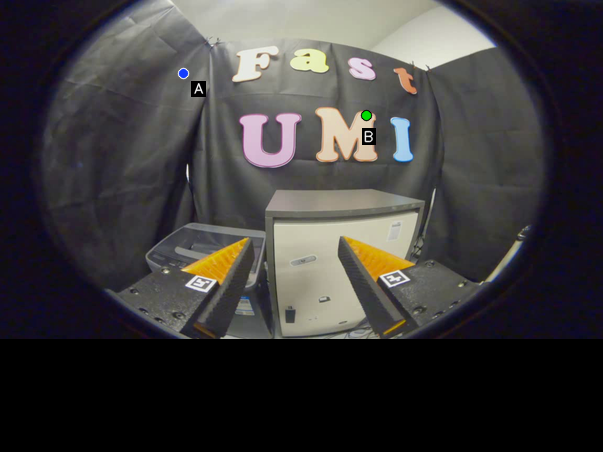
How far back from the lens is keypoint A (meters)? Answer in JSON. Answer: {"answer_m": 0.558}
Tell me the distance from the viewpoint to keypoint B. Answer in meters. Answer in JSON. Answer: {"answer_m": 0.776}
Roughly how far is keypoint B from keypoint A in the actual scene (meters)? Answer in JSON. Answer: {"answer_m": 0.955}
